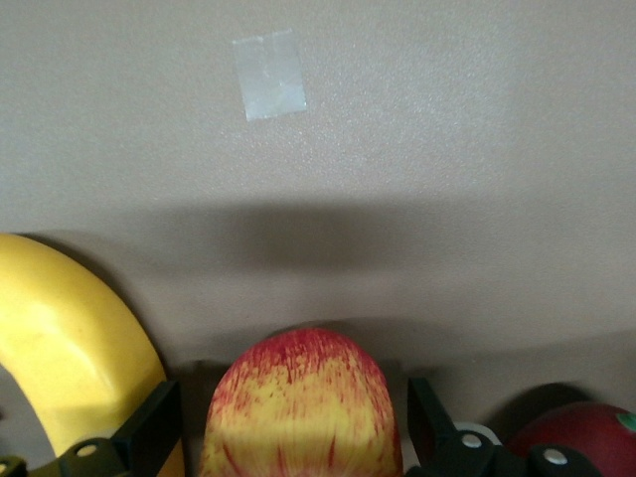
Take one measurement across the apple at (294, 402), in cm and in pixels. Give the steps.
Real size ≈ 5.6 cm
Endpoints: (212, 402), (390, 402)
Size in pixels = 390 - 212 = 178 px
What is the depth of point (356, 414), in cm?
10.9
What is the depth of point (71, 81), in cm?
14.5
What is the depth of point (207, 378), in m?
0.166
